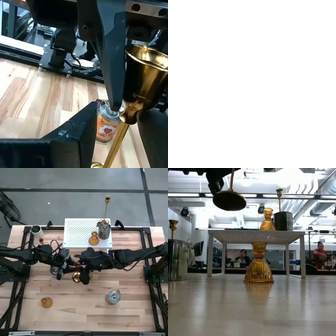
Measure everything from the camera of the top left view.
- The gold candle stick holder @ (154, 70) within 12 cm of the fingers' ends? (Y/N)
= Y
